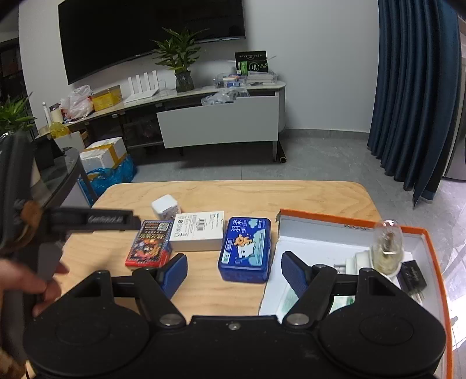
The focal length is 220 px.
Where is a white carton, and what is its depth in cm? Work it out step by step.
Position in the image: (199, 231)
Opposite edges: (170, 233), (223, 230)
Apparent size = sqrt((223 - 170)^2 + (233 - 230)^2) = 53 px
Physical size: about 7.7 cm
Distance = focal length * physical size / apparent size = 220 * 7.7 / 53 = 32.0 cm
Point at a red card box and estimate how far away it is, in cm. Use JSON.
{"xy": [149, 244], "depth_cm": 29.6}
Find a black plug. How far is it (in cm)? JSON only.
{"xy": [412, 277], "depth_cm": 19.9}
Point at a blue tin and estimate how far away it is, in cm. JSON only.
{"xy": [245, 253], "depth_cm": 25.7}
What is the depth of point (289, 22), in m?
0.967
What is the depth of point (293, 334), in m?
0.050
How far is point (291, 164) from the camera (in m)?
1.236
